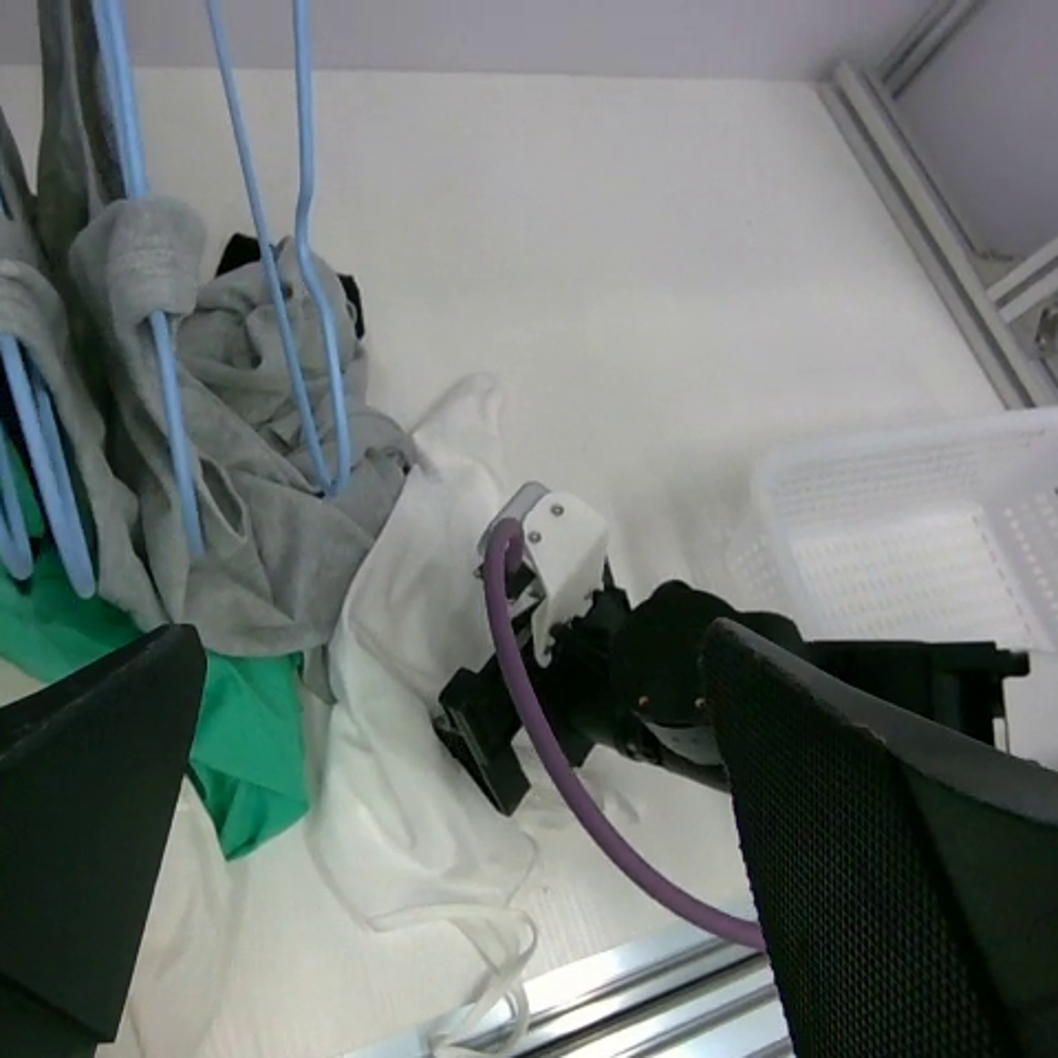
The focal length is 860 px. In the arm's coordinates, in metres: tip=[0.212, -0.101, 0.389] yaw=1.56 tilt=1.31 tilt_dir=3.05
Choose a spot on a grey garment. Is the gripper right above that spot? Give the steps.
Grey garment: at (267, 585)
Where the gripper would land: (268, 832)
Offset right in the image ≈ -0.013 m
Offset up in the image ≈ 0.124 m
Image right, in the arm's axes = (cos(yaw), sin(yaw)) = (cos(1.56), sin(1.56)) = (0.011, 1.000)
Image up, in the arm's axes = (-sin(yaw), cos(yaw)) = (-1.000, 0.011)
Move = offset right × image right + offset up × image up = -0.013 × (0.011, 1.000) + 0.124 × (-1.000, 0.011) = (-0.124, -0.012) m
Target = tip + move = (0.212, -0.101) + (-0.124, -0.012) = (0.088, -0.113) m
Length of the move = √((-0.124)² + (-0.012)²) = 0.125 m
Lined up (within 0.02 m)? 0.125 ≥ 0.02, so no
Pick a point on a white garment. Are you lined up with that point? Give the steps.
White garment: at (411, 843)
Where the gripper would land: (268, 832)
Offset right in the image ≈ 0.084 m
Offset up in the image ≈ -0.002 m
Image right, in the arm's axes = (cos(yaw), sin(yaw)) = (cos(1.56), sin(1.56)) = (0.011, 1.000)
Image up, in the arm's axes = (-sin(yaw), cos(yaw)) = (-1.000, 0.011)
Move = offset right × image right + offset up × image up = 0.084 × (0.011, 1.000) + (-0.002) × (-1.000, 0.011) = (0.003, 0.084) m
Target = tip + move = (0.212, -0.101) + (0.003, 0.084) = (0.215, -0.017) m
Length of the move = √(0.003² + 0.084²) = 0.084 m
Lined up (within 0.02 m)? 0.084 ≥ 0.02, so no
